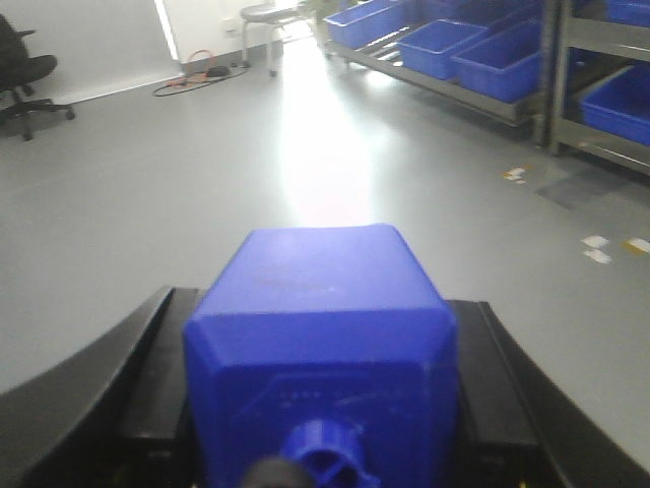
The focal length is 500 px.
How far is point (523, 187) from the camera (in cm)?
195.4
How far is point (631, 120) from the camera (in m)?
1.816
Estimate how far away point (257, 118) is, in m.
3.161
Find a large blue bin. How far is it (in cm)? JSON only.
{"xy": [321, 338], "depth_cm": 7.7}
